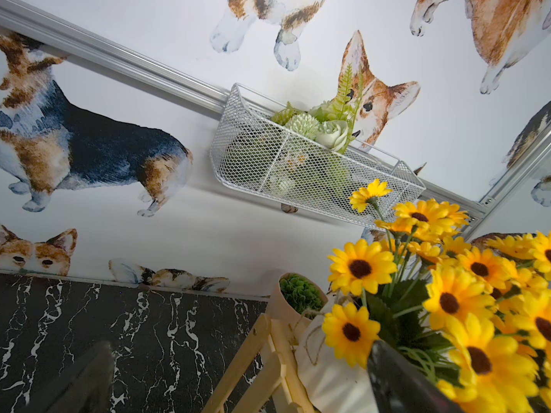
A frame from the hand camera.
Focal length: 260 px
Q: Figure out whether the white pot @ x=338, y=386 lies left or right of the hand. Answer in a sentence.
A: The white pot is positioned to the gripper's right.
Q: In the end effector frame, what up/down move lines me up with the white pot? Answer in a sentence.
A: According to the wrist camera, the white pot sits relative to the claw's center line at 0.12 meters down.
